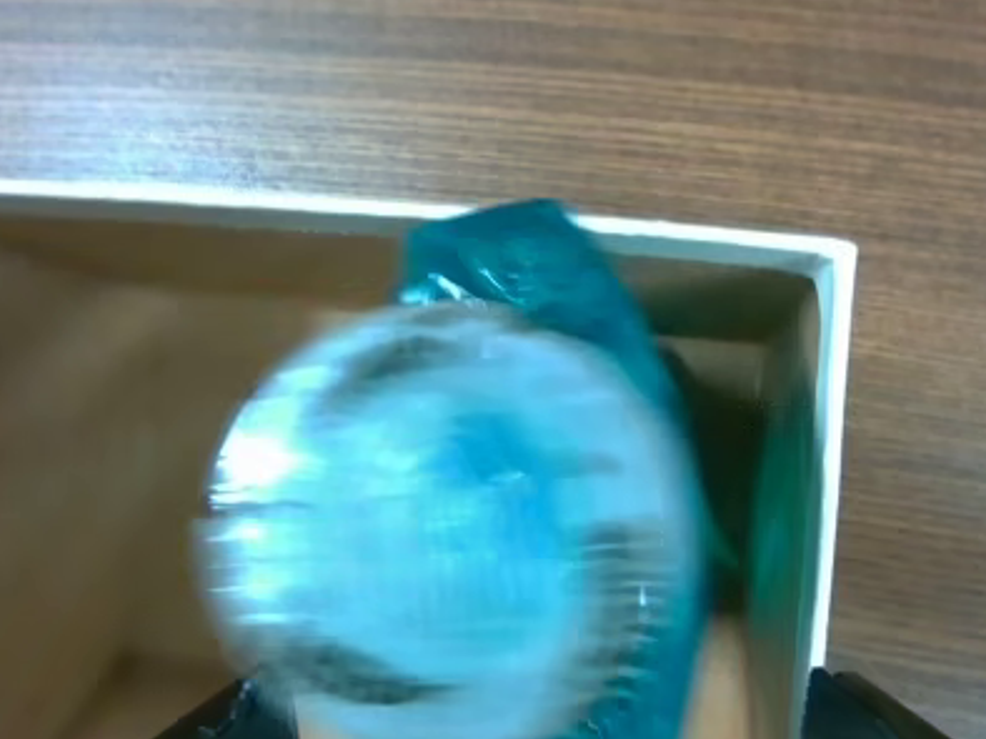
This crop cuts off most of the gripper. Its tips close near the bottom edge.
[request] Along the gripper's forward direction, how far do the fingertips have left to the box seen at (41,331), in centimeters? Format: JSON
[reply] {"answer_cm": 11.4}
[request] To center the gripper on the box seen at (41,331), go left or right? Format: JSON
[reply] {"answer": "left"}
